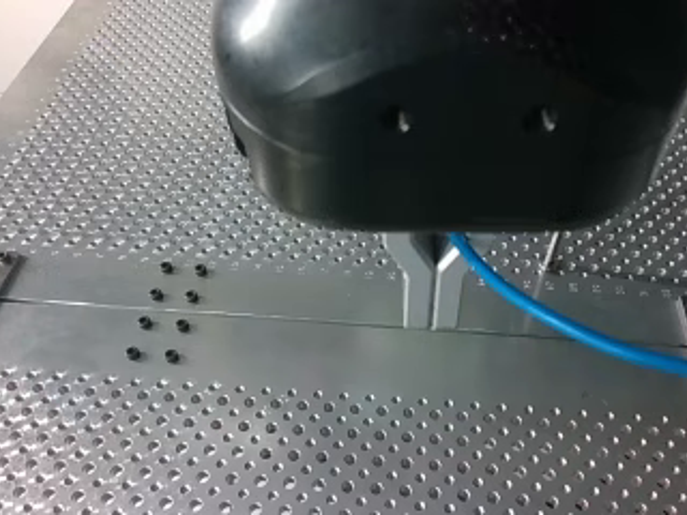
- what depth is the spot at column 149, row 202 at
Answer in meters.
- 0.644 m
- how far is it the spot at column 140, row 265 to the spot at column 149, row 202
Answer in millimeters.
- 81 mm
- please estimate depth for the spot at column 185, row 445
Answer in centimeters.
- 47.3 cm
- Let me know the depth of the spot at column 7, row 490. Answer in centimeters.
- 45.3 cm
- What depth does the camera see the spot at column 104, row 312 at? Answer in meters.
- 0.555 m
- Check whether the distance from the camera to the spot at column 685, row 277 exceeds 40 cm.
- yes
